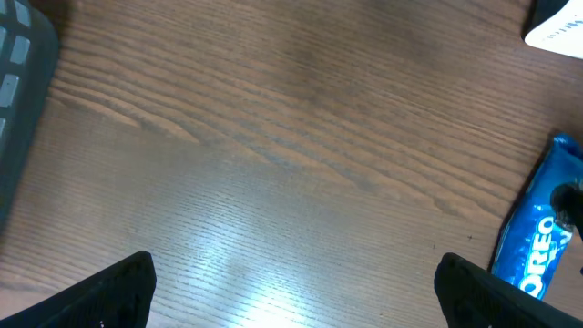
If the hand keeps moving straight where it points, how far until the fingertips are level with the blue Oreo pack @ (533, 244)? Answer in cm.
~15 centimeters.
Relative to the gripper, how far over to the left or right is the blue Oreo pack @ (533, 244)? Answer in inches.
9 inches right.
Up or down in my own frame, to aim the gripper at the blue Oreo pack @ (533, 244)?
Down.
